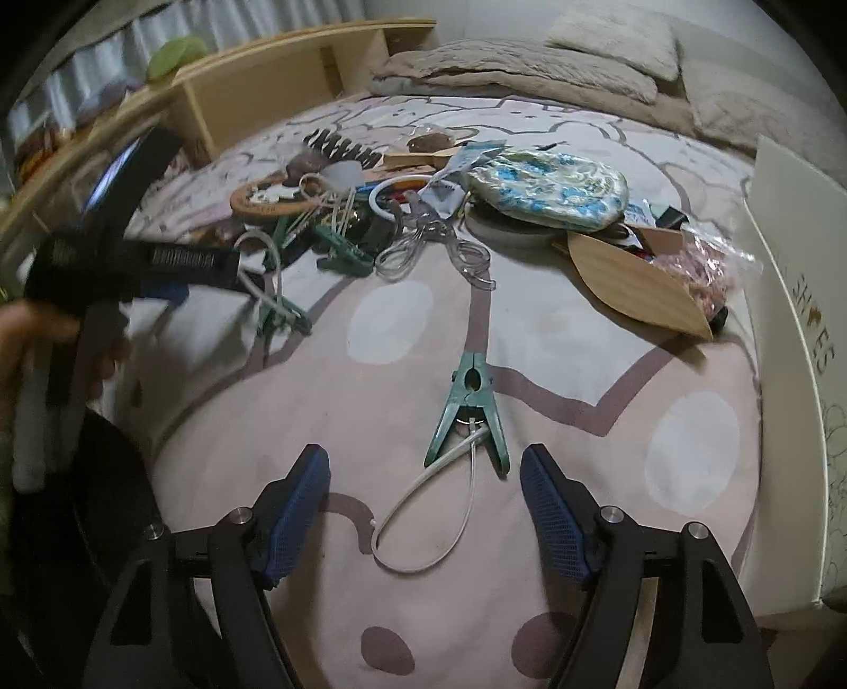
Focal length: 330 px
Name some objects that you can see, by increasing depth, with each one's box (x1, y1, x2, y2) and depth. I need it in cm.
- white zip tie: [371, 418, 490, 574]; 12.4 cm
- green plastic clip: [424, 352, 510, 478]; 13.3 cm
- blue floral pouch: [467, 150, 629, 233]; 17.4 cm
- green plastic clip: [258, 296, 312, 337]; 19.3 cm
- green plastic clip: [314, 221, 374, 277]; 20.7 cm
- green plastic clip: [263, 216, 293, 271]; 24.0 cm

